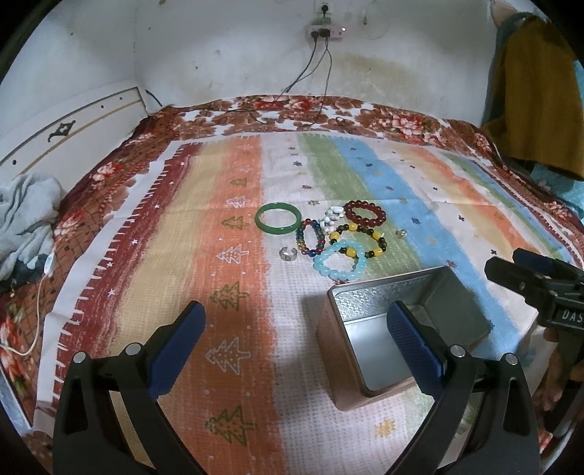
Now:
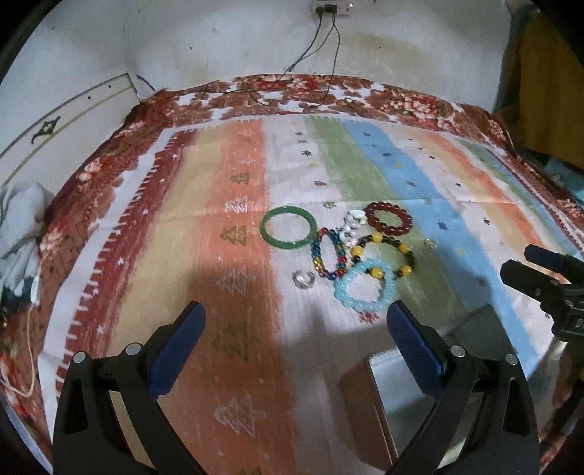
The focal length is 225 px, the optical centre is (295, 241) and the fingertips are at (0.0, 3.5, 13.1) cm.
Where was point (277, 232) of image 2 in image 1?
[269, 221]
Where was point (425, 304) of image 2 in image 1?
[394, 277]
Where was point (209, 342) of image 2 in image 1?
[208, 297]
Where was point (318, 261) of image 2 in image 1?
[301, 242]
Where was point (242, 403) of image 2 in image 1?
[231, 344]
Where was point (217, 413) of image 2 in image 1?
[208, 354]
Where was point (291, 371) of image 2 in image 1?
[273, 320]
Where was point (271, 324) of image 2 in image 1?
[259, 283]
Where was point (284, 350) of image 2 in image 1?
[269, 303]
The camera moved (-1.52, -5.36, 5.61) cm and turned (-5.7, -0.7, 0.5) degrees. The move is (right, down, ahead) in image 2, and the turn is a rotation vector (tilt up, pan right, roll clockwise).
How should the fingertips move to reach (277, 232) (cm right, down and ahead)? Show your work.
In image 1: (269, 221)
Lens distortion: small
Without the rotation = (269, 221) rotated by (5.7, 0.7, -0.5) degrees = (271, 198)
Shift in y = 198 − 232 = -34 px
Pixels from centre = 198 − 241 = -43 px
Depth = (focal length × move down − pixels from centre × move ahead) ÷ shift = (225 × (-5.36) − (-43) × 5.61) ÷ (-34) = (-1206 − (-241.23)) ÷ (-34) = -964.77 ÷ (-34) = 28.4 cm
Right of the camera = (x − centre x) × depth ÷ focal length = (277 − 295) × 28.4 ÷ 225 = -2.3 cm
Down from the camera = (y − centre y) × depth ÷ focal length = (232 − 241) × 28.4 ÷ 225 = -1.1 cm
From the fingertips = (right, down, depth) − fingertips = (-2.3, -1.1, 28.4) − (0.0, 3.5, 13.1) = (-2.3, -4.6, 15.3) cm
Would the fingertips close on that exact spot? no
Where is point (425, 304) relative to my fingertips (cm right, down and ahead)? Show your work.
In image 1: (394, 277)
Lens distortion: too large to triangulate
Depth ≈ 22.5 cm
Right of the camera ≈ 15.3 cm
Down from the camera ≈ 7.4 cm
From the fingertips = (right, down, depth) − fingertips = (15.3, 7.4, 22.5) − (0.0, 3.5, 13.1) = (15.3, 3.9, 9.4) cm
Would the fingertips close on that exact spot? no
